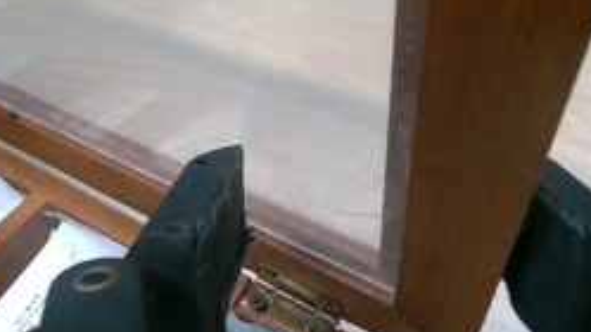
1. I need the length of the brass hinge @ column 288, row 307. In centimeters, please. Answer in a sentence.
The estimate for the length of the brass hinge @ column 288, row 307 is 2.4 cm.
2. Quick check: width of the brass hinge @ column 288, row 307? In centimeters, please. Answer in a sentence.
To fit around the brass hinge @ column 288, row 307, the fingers should spread 1.2 cm.
